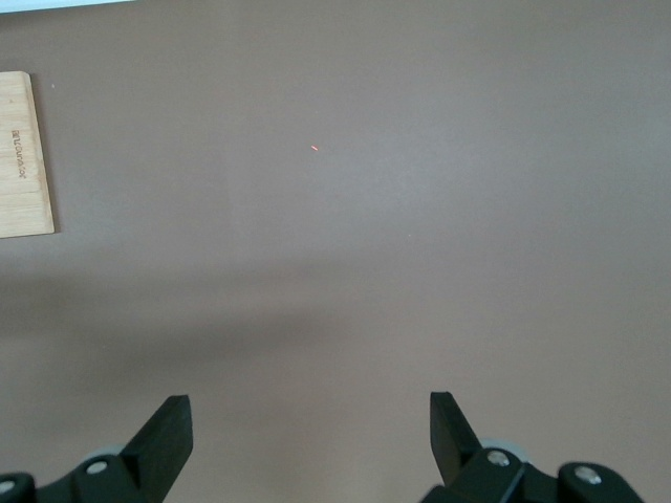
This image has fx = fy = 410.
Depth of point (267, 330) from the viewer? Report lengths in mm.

631 millimeters

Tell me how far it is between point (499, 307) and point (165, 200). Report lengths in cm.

53.8 centimeters

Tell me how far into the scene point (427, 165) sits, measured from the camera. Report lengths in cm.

60.7 centimeters

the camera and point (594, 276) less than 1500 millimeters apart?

Yes

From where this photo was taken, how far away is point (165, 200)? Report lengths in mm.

614 millimeters

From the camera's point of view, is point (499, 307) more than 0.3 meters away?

Yes

